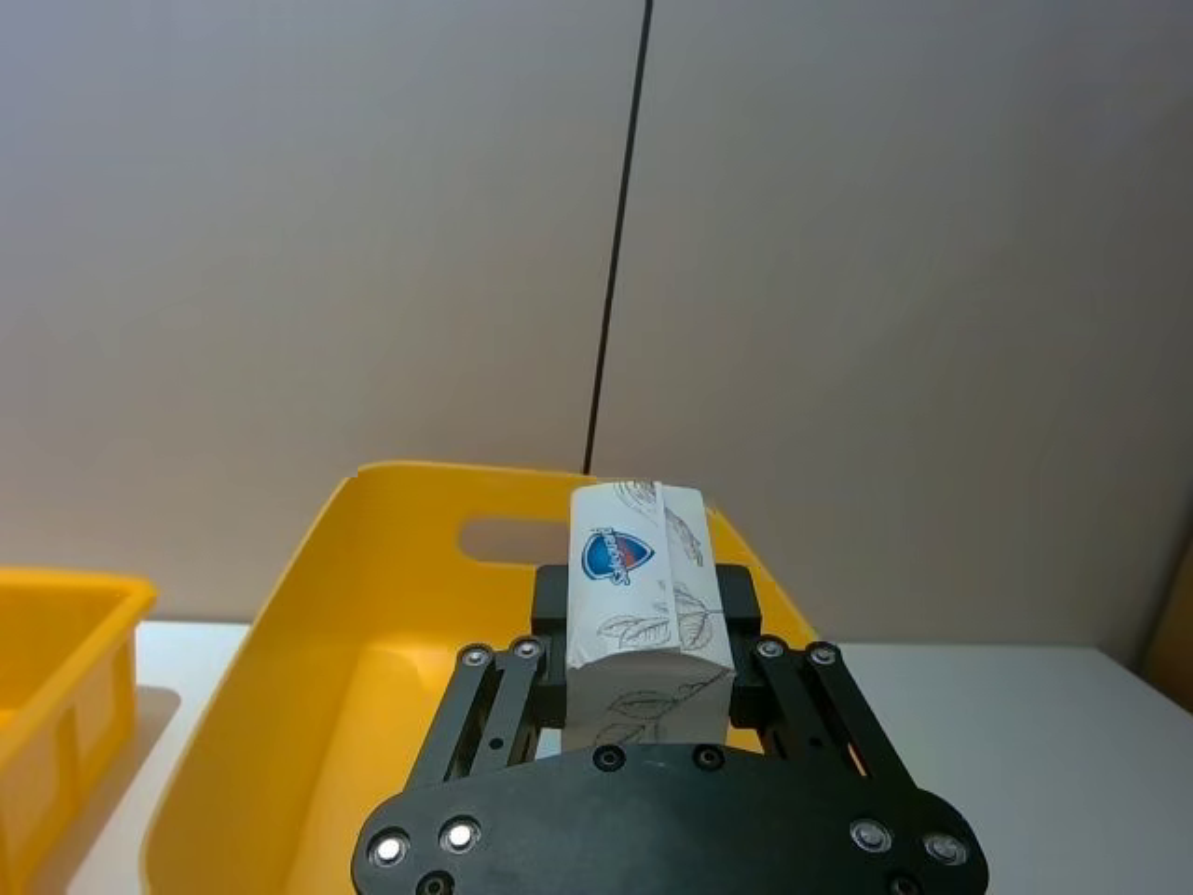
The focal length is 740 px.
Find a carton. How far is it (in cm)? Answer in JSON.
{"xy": [638, 588], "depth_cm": 15.2}
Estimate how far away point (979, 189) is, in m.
0.443
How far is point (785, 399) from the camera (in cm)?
46.5
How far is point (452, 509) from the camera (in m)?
0.422
